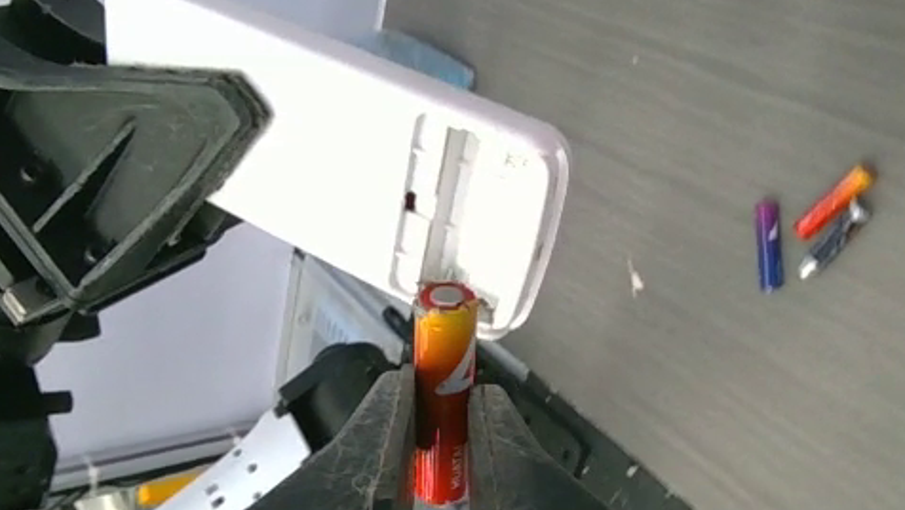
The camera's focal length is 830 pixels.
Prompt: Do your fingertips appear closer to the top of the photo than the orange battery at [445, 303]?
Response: No

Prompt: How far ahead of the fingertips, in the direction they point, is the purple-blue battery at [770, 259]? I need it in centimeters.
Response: Approx. 19.4 cm

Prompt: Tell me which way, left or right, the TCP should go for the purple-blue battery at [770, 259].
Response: Right

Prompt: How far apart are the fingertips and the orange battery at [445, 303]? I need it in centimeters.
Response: Approx. 2.3 cm

